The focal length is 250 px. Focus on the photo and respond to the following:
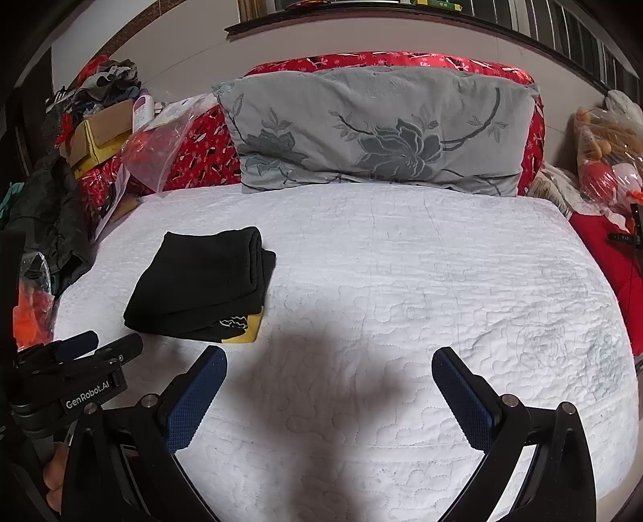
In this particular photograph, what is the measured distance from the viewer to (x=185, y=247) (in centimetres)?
28.6

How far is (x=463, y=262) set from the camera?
0.286m

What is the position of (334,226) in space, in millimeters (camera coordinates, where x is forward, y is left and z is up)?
(353, -10, 72)

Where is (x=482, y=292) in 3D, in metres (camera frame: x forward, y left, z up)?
(0.252, -0.183, -0.019)

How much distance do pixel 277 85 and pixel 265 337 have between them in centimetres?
42.3

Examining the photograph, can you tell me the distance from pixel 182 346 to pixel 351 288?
0.669 ft

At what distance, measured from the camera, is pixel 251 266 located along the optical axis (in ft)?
0.819

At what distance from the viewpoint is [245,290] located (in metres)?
0.226

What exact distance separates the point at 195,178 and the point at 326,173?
1.331 ft

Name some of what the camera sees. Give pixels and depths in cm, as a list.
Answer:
- grey floral pillow (377,133): 38.0 cm
- folded pants (201,284): 24.0 cm

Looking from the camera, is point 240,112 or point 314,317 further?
point 240,112

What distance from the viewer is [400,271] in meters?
0.286

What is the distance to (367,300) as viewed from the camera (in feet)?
0.859

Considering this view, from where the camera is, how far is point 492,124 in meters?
0.308

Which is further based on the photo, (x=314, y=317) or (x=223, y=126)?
(x=223, y=126)

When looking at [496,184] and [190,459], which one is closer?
[190,459]

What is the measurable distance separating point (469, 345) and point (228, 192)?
0.557m

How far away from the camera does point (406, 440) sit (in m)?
0.164
